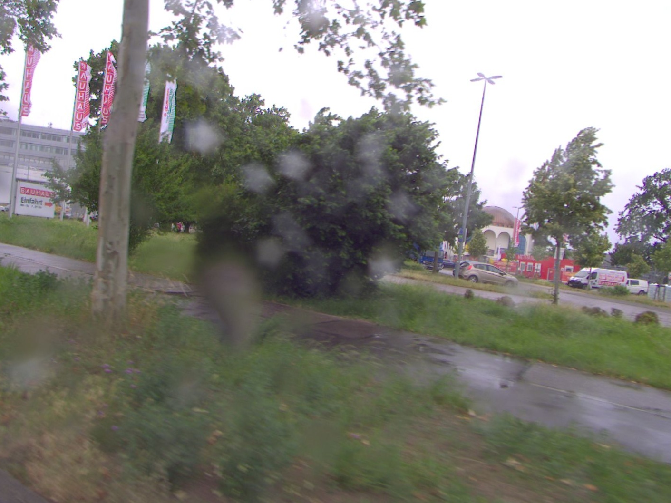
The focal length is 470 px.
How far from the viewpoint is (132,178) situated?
5.09 meters

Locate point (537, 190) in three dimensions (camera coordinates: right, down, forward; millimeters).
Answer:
(6917, -2007, 16282)

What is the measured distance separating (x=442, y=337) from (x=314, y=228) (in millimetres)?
3729

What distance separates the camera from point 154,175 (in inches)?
681

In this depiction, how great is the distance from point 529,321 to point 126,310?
33.6 ft

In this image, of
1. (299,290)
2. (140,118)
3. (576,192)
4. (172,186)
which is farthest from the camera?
(172,186)

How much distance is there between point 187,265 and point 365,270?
695 centimetres

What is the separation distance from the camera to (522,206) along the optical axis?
705 inches

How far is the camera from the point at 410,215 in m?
12.0

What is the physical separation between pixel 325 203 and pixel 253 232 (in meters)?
2.76

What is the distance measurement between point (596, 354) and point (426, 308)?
4887mm

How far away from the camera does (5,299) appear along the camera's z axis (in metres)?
6.89

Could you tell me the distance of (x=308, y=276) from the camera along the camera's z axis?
11522mm

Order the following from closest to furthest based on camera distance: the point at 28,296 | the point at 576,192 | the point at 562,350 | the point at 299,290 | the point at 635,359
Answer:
1. the point at 28,296
2. the point at 562,350
3. the point at 635,359
4. the point at 299,290
5. the point at 576,192

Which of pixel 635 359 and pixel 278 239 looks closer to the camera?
pixel 635 359

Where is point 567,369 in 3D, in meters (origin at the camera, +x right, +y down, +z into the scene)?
(3.93, 1.93, 8.05)

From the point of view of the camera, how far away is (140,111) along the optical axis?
4.99 metres

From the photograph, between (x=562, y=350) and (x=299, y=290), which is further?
(x=299, y=290)

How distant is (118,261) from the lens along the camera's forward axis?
4989mm

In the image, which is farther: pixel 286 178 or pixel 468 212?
pixel 468 212

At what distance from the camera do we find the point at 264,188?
11441 mm

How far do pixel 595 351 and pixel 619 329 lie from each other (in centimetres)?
255

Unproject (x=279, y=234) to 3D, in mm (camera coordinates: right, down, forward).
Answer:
(-1428, -423, 11881)
